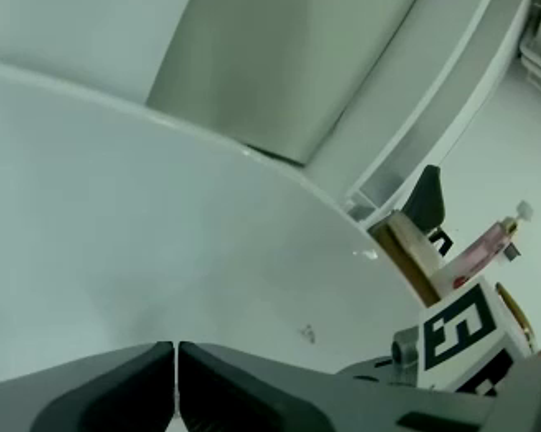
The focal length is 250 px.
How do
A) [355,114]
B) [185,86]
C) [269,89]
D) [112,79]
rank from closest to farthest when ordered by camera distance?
[112,79], [185,86], [269,89], [355,114]

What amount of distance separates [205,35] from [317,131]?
1.954ft

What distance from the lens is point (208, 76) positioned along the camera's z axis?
486mm

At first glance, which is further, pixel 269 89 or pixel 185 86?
pixel 269 89

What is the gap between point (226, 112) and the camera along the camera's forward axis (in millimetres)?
595

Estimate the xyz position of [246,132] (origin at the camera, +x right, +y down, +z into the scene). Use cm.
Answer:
(-5.9, -23.5, 69.7)

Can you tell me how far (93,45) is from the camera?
183mm

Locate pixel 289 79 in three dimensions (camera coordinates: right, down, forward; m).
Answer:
(0.069, -0.363, 0.654)

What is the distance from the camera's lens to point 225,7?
15.52 inches

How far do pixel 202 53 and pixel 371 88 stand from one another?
2.218ft

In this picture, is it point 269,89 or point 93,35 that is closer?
point 93,35

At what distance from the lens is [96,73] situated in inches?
8.06

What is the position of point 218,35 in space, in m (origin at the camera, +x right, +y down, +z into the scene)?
(-0.076, -0.359, 0.430)

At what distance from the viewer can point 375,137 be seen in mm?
899

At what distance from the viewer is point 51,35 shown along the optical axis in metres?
0.14

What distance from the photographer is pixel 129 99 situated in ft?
0.83

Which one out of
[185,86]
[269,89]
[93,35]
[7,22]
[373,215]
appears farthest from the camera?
[373,215]

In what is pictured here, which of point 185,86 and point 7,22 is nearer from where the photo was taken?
point 7,22

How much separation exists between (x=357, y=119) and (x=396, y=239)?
1.822 ft

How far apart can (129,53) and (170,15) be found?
0.211ft

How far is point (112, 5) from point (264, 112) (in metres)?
0.54

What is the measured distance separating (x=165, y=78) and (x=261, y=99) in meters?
0.28

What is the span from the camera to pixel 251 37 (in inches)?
18.99
